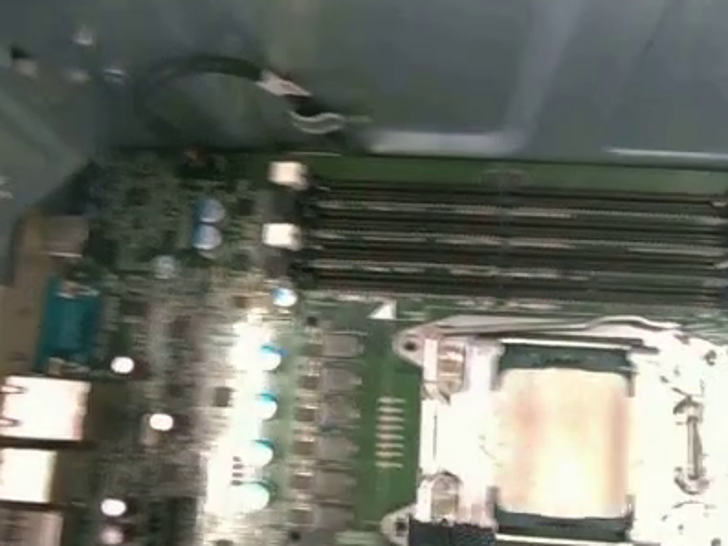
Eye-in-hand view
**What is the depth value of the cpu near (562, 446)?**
Around 21.4 cm

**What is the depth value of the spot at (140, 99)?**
Around 21.7 cm

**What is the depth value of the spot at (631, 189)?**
Around 23.7 cm

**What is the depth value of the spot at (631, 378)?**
Around 21.8 cm

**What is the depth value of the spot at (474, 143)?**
Around 24.2 cm

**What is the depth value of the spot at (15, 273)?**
Around 21.9 cm

